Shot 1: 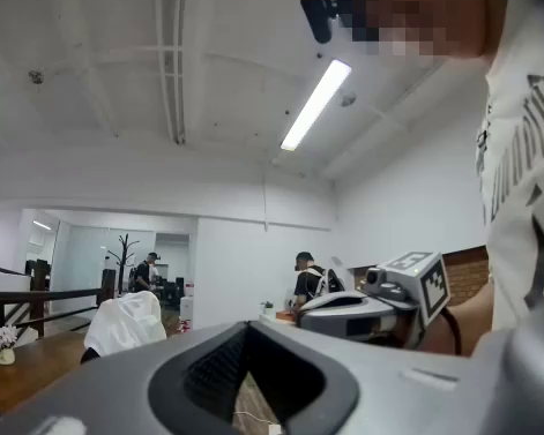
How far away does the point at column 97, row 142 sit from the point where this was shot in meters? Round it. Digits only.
2.1
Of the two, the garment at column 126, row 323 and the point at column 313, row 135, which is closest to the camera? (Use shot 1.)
garment at column 126, row 323
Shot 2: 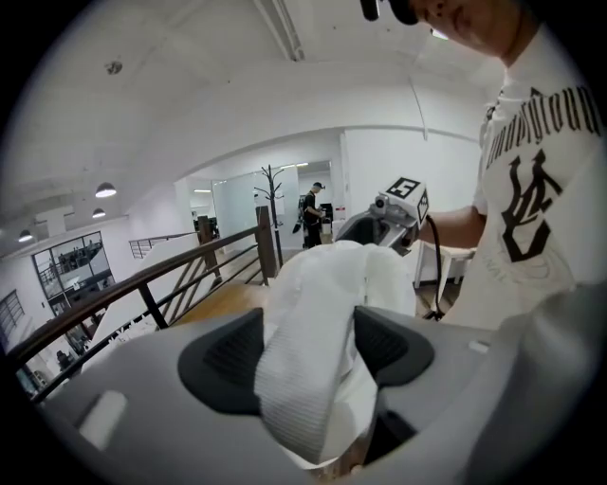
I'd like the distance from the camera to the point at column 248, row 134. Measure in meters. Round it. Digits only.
1.7
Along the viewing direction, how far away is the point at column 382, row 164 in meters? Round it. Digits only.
1.5
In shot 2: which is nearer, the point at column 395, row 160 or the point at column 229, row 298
point at column 229, row 298
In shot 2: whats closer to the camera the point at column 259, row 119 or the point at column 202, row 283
point at column 259, row 119
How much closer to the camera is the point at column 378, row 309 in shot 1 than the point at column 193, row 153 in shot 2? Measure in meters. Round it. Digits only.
1.8
